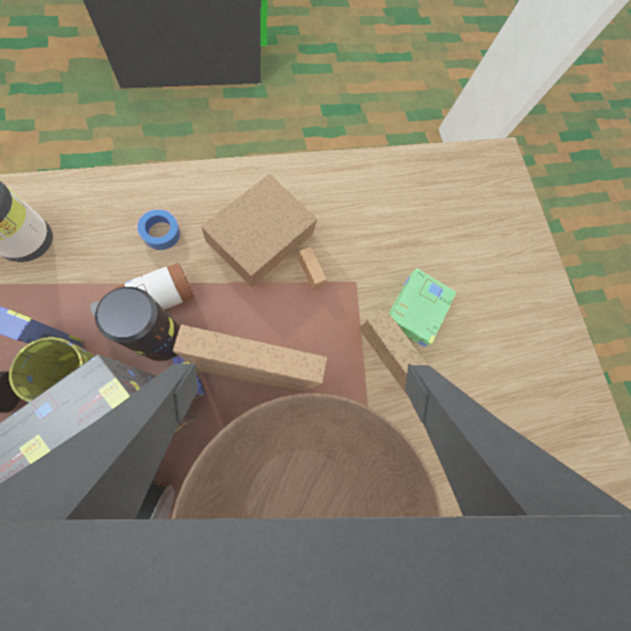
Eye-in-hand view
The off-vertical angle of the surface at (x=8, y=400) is 0°.
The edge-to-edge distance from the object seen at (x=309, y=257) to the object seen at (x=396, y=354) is 0.075m.
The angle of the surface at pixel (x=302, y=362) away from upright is 90°.
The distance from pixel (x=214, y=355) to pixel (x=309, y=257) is 0.227m.
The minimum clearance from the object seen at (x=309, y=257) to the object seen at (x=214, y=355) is 0.116m.
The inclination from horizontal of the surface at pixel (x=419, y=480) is 85°.
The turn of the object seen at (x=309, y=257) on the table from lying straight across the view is 64°.
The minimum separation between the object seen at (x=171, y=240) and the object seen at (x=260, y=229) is 0.034m.
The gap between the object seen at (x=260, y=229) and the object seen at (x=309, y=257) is 0.012m.
